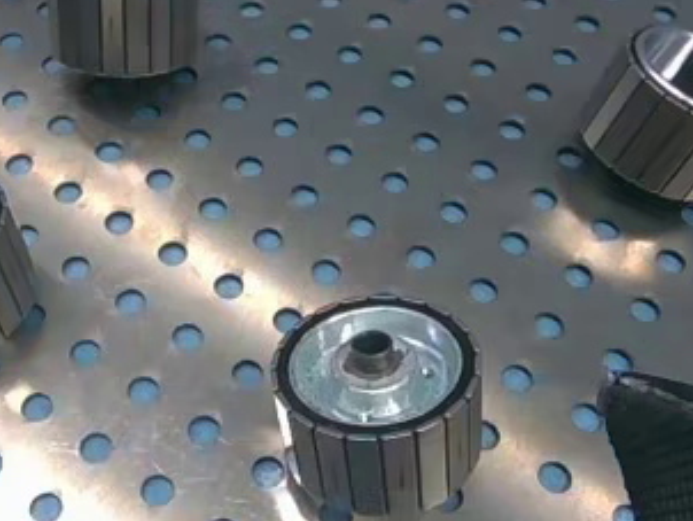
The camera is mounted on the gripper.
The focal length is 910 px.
Input: How far is the spot at (487, 249) from me, looking through this camera?
Output: 22.8 cm.
Input: The spot at (386, 269) — depth?
Output: 22.1 cm.
Input: Find the real distance, not the image one, between the spot at (554, 258) and the spot at (33, 143).
Output: 13.3 cm.
